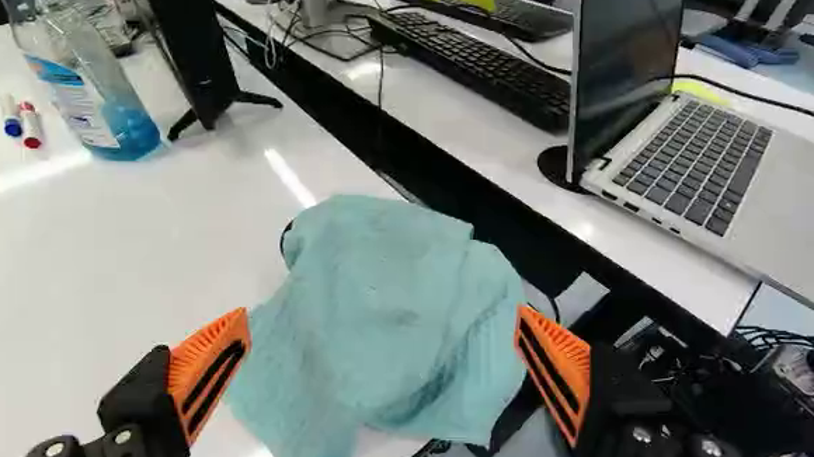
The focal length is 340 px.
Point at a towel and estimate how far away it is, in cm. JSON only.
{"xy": [385, 332], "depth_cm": 20.9}
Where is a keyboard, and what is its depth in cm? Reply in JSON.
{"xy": [696, 166], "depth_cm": 36.1}
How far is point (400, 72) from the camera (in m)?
0.550
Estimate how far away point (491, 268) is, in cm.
25.2
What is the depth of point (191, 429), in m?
0.128
